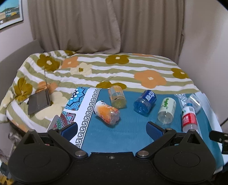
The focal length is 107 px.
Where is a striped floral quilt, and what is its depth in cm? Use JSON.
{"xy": [114, 71], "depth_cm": 97.9}
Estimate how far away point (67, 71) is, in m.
1.029
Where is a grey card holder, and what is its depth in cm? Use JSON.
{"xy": [39, 103], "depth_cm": 69.9}
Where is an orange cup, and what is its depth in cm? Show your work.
Position in the image: (106, 114)
Edges: (94, 106), (118, 120)
Span in pixels = sqrt((118 - 94)**2 + (120 - 106)**2) = 28 px
Physical span ~ 9.6 cm
Depth = focal length * physical span / span in pixels = 107 * 9.6 / 28 = 36.7 cm
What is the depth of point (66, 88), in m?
0.840
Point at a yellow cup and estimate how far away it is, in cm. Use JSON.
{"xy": [117, 96], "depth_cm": 39.3}
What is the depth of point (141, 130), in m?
0.353
